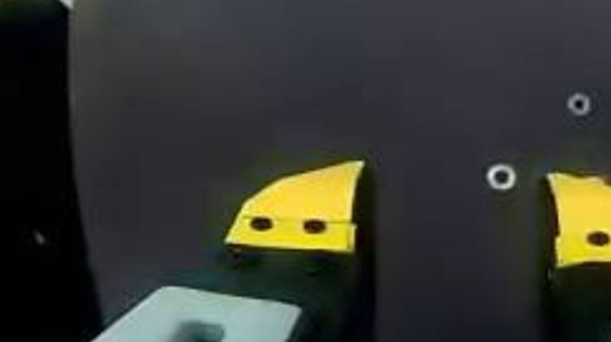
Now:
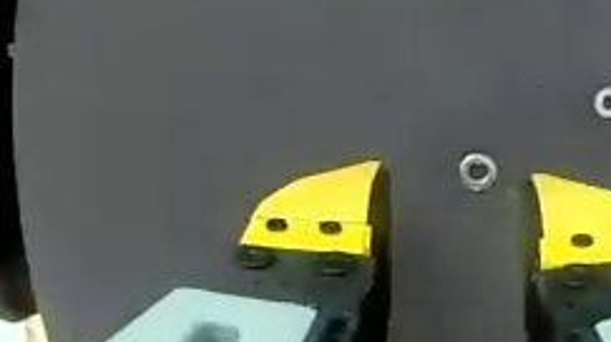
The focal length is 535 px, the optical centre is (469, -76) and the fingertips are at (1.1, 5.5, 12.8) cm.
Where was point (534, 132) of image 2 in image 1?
[535, 138]
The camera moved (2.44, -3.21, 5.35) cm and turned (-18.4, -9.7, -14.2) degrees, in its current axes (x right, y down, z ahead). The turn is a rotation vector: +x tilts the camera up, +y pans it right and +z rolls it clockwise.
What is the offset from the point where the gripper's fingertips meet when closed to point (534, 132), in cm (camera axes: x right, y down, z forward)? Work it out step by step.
In image 1: (535, 138)
Lens distortion: significant, but it mostly cancels in the depth
With the camera's turn undone = (535, 138) rotated by (18.4, 9.7, 14.2) degrees = (589, -20)
Shift in y = -20 − 132 = -152 px
Pixels from centre = -20 − (-76) = 56 px
Depth = (focal length × move down − pixels from centre × move ahead) ÷ shift = (535 × (-3.21) − 56 × 5.35) ÷ (-152) = (-1717.35 − 299.6) ÷ (-152) = -2016.95 ÷ (-152) = 13.3 cm
Right of the camera ≈ 1.7 cm
Down from the camera ≈ 5.5 cm
From the fingertips = (right, down, depth) − fingertips = (1.7, 5.5, 13.3) − (1.1, 5.5, 12.8) = (0.6, 0.0, 0.5) cm
Between the fingers? maybe
